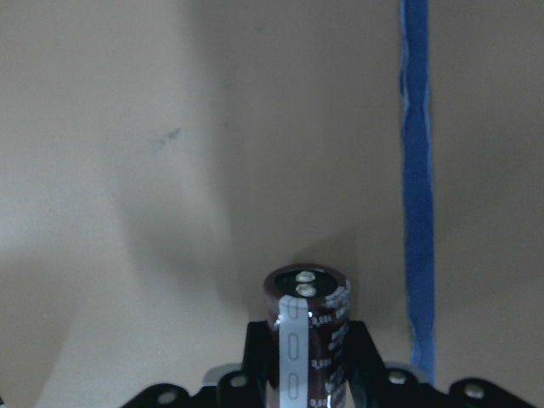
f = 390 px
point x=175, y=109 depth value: 13.6 cm.
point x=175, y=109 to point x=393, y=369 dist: 10.9 cm.
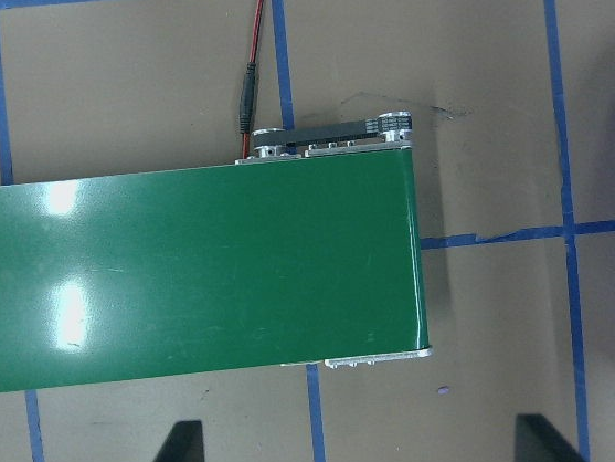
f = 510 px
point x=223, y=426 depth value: 44.8 cm.
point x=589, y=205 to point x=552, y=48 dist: 14.2 cm.
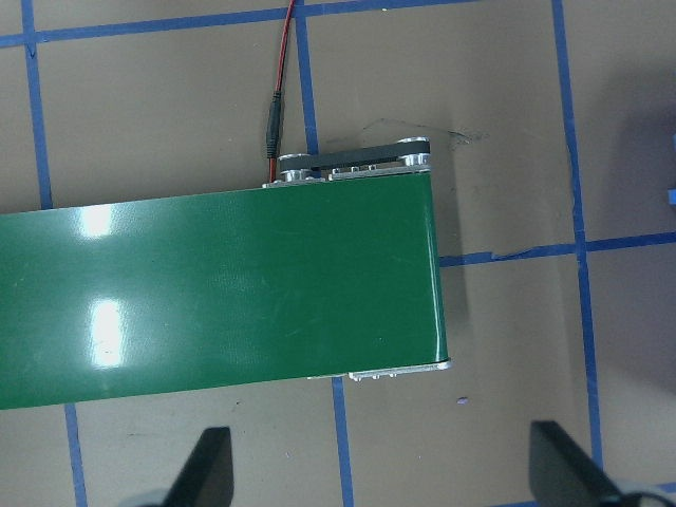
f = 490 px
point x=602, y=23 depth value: 45.1 cm.
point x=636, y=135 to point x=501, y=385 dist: 26.6 cm.
